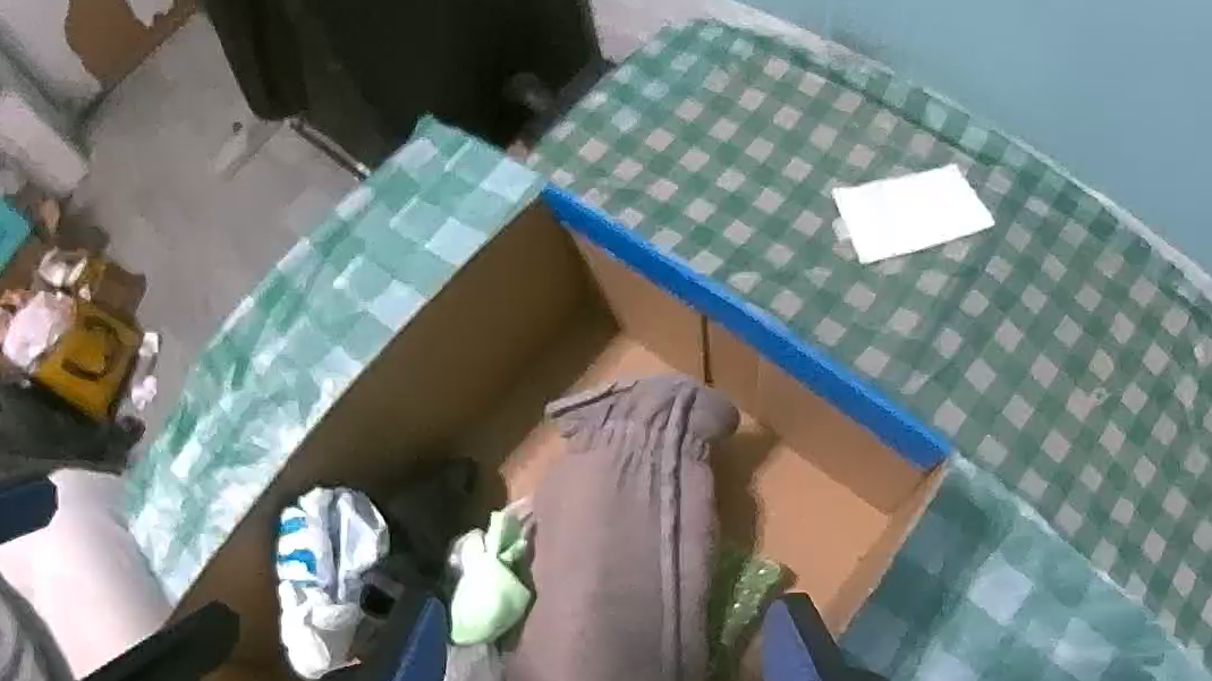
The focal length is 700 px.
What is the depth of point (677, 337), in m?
0.355
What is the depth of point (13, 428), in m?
0.901
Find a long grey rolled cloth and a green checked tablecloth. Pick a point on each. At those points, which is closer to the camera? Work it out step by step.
Long grey rolled cloth: pixel (634, 596), depth ≈ 30.1 cm
Green checked tablecloth: pixel (1031, 392), depth ≈ 68.0 cm
Comparison: 30.1 < 68.0
Closer to the camera: long grey rolled cloth
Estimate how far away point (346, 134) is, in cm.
110.8
